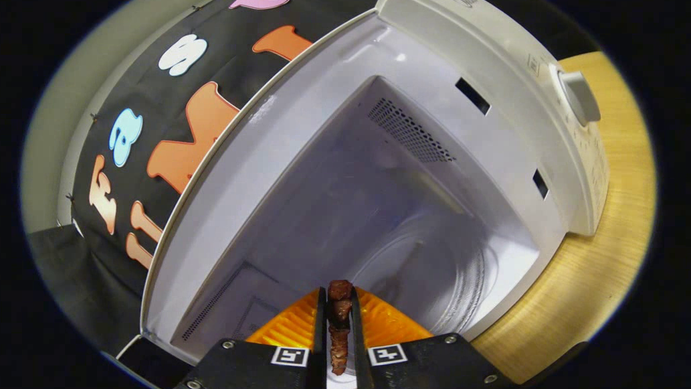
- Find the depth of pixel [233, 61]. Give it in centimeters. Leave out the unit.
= 45.5
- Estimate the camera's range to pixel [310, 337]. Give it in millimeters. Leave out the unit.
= 78
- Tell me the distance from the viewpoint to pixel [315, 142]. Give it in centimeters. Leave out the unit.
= 7.8
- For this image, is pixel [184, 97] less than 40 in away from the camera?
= Yes.
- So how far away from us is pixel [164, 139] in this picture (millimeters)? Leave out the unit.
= 456
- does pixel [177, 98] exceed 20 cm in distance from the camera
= Yes.
